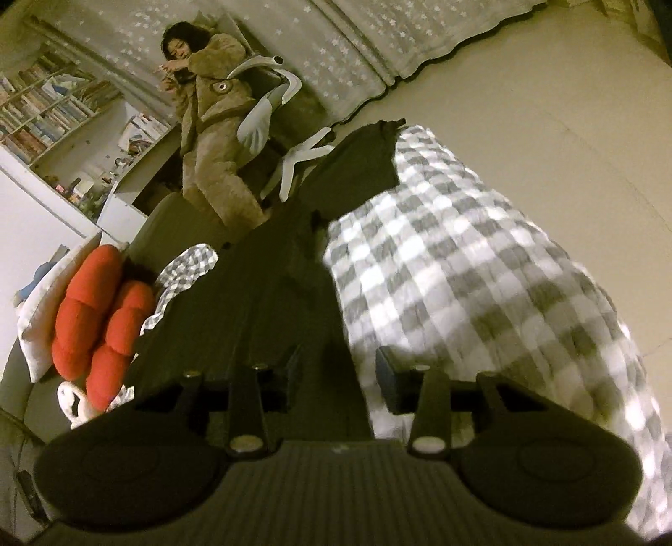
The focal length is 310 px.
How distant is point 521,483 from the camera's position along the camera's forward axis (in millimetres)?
41

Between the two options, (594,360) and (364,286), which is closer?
(594,360)

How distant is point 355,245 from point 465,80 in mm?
1279

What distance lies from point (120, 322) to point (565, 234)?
3.119 ft

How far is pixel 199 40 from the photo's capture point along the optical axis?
1.034 m

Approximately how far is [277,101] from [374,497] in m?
1.426

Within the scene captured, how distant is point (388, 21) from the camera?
1.144 meters

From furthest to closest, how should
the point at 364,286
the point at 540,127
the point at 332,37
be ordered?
the point at 332,37, the point at 540,127, the point at 364,286

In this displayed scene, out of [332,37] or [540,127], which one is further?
[332,37]

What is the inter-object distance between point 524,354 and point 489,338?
0.062ft

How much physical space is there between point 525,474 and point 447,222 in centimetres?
16.6

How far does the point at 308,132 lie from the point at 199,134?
714 millimetres

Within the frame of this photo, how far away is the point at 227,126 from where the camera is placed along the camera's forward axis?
1054 millimetres

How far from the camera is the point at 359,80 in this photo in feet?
4.646

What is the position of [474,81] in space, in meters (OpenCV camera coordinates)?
(0.558, -0.810, 1.008)

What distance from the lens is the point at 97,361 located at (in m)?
0.524

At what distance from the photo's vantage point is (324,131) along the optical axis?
1516mm

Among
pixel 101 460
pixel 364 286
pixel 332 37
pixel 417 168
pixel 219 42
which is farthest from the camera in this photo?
pixel 332 37

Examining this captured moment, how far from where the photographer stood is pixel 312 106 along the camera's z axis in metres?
1.521

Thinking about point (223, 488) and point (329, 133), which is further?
point (329, 133)

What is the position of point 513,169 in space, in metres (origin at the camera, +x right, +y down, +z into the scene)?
(0.446, -0.279, 0.676)

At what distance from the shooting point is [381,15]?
112.2 centimetres

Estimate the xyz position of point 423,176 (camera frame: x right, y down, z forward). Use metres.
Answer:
(0.068, -0.082, 0.236)
